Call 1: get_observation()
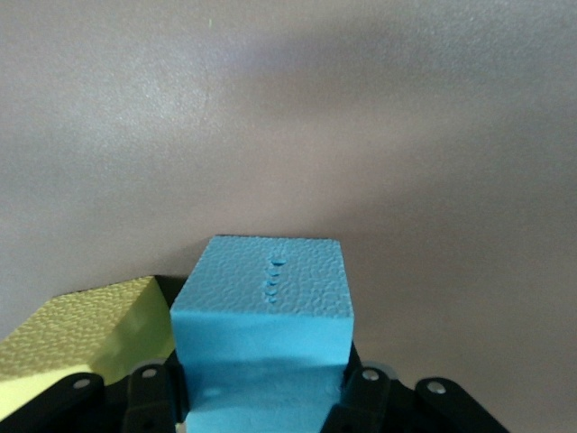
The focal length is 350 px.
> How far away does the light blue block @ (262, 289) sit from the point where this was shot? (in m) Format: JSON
{"estimate_m": 0.125}
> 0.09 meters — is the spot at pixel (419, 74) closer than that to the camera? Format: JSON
{"estimate": false}
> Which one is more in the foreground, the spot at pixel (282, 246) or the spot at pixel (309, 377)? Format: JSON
{"estimate": "spot at pixel (309, 377)"}
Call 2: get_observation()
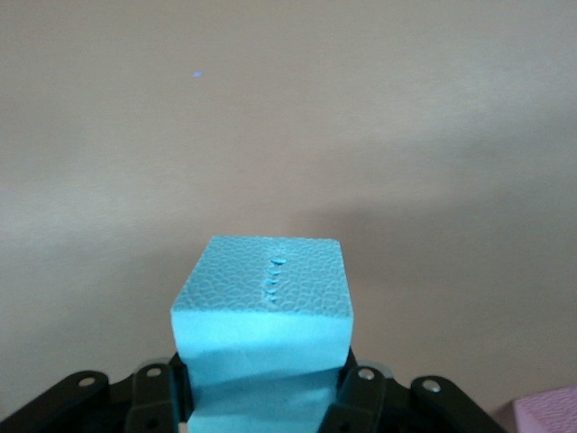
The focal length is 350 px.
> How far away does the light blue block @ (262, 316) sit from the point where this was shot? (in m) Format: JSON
{"estimate_m": 0.110}
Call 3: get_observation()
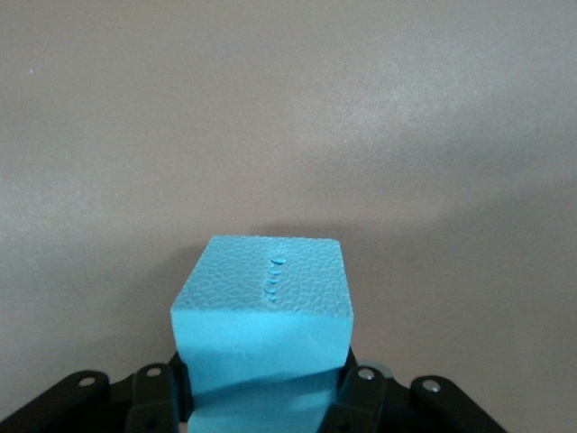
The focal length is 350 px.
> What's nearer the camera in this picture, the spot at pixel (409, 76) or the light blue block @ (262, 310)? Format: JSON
{"estimate": "light blue block @ (262, 310)"}
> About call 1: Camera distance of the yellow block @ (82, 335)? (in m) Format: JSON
{"estimate_m": 0.134}
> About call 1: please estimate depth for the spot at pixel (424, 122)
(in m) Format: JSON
{"estimate_m": 0.144}
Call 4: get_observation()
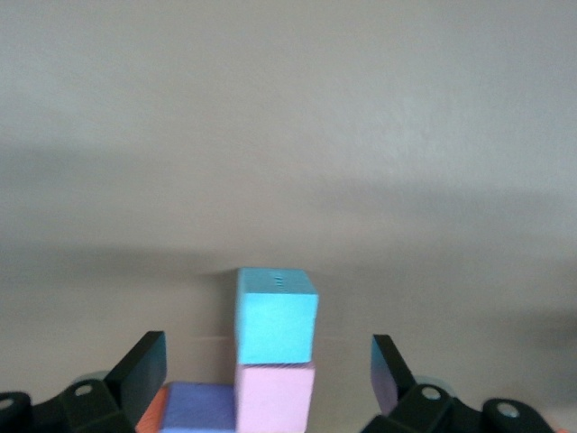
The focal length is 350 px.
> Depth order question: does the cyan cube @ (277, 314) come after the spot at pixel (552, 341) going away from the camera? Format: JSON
{"estimate": false}
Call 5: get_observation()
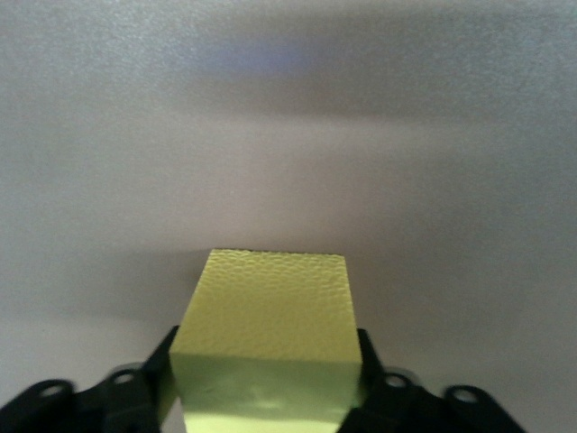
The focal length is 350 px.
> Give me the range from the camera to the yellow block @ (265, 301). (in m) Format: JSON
{"estimate_m": 0.130}
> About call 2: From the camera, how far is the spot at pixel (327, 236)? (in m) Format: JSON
{"estimate_m": 0.273}
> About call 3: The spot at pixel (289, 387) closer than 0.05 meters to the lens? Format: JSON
{"estimate": false}
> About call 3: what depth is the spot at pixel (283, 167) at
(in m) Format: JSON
{"estimate_m": 0.197}
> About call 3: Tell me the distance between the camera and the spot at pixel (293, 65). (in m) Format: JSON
{"estimate_m": 0.192}
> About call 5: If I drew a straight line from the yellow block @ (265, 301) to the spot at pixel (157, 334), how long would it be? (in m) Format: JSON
{"estimate_m": 0.088}
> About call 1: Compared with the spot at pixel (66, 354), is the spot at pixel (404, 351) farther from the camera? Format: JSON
{"estimate": true}
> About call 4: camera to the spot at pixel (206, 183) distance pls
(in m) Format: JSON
{"estimate_m": 0.300}
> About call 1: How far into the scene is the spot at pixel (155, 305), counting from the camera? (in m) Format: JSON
{"estimate_m": 0.168}
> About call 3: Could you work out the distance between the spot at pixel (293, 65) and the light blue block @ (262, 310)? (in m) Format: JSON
{"estimate_m": 0.141}
